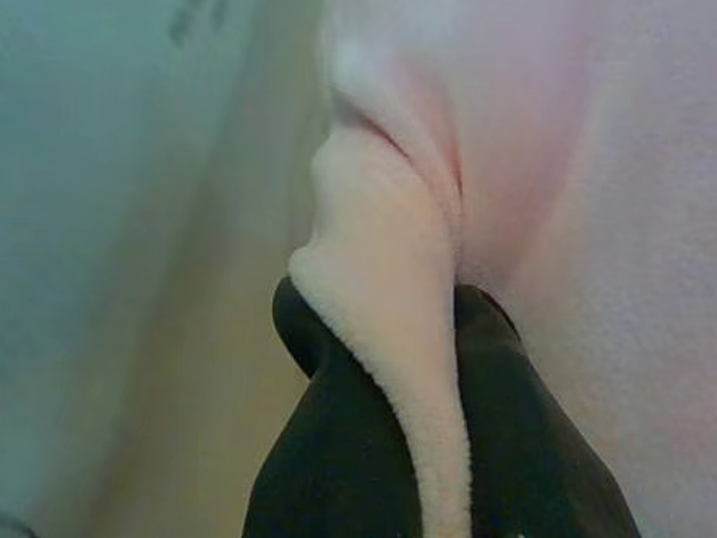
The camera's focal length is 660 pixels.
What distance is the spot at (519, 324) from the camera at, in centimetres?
8.8 centimetres
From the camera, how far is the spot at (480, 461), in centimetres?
6.0 centimetres
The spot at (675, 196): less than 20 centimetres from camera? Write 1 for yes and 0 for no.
1
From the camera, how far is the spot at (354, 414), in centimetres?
6.2 centimetres
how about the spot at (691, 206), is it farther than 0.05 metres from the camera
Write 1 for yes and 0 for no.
1
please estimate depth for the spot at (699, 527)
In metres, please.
0.069 metres
